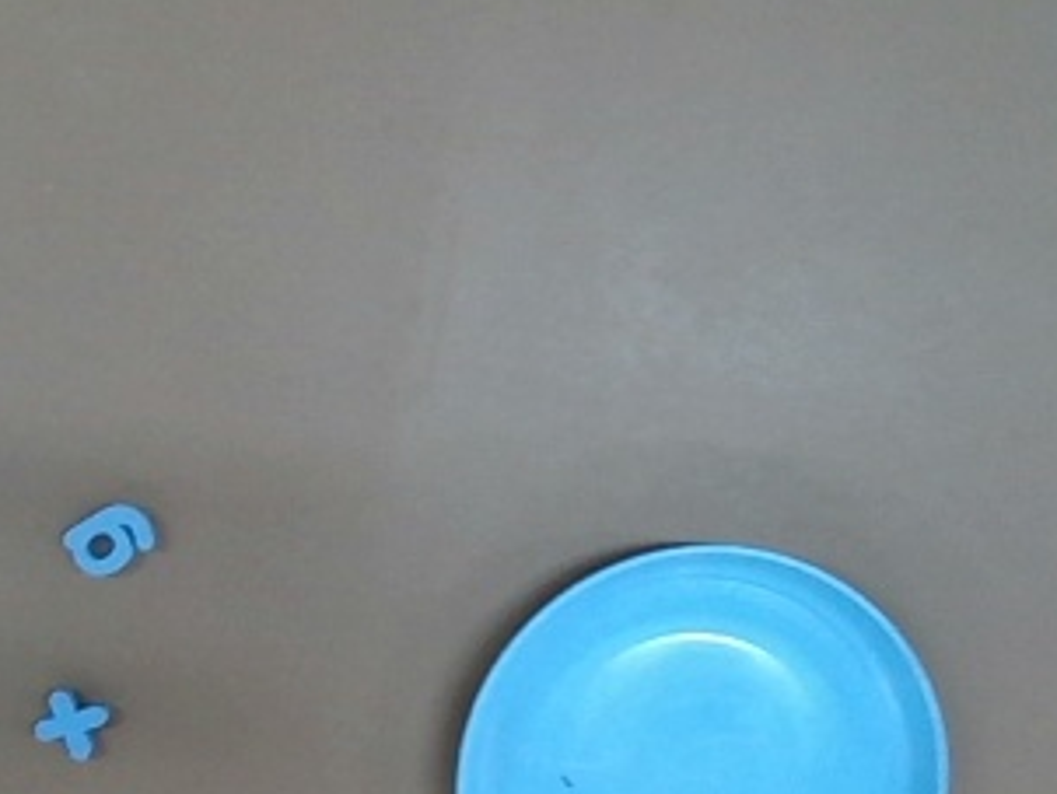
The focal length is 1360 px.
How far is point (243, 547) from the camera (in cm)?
54.7
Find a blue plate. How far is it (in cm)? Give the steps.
Position in the image: (701, 774)
Edge pixels: (460, 783), (946, 783)
Size in the image = 946 - 460 = 486 px
True size: about 19.6 cm
Depth = focal length * true size / size in the image = 1360 * 19.6 / 486 = 54.8 cm
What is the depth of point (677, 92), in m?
0.528
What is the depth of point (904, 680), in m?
0.542
